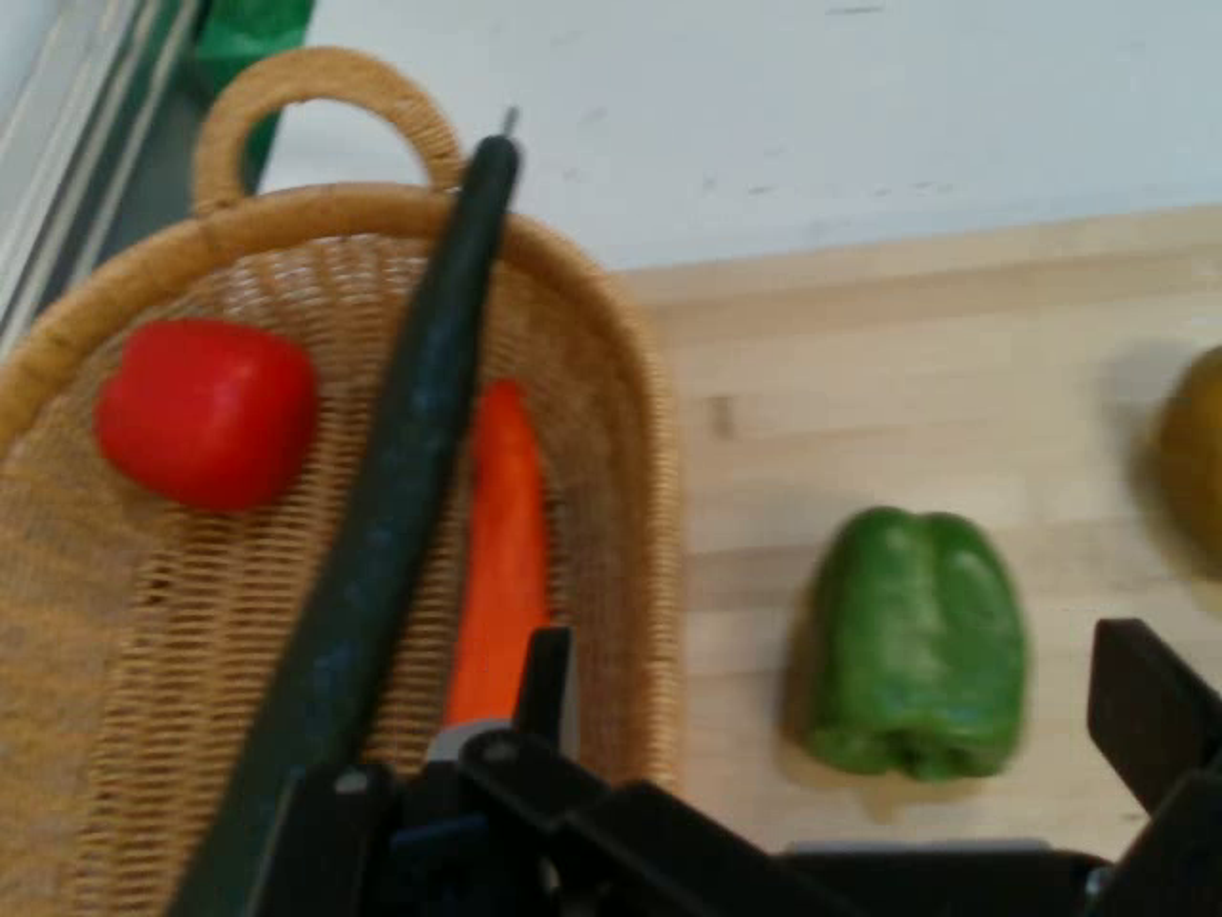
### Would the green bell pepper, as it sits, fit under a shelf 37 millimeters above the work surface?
No

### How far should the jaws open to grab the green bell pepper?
Roughly 62 millimeters

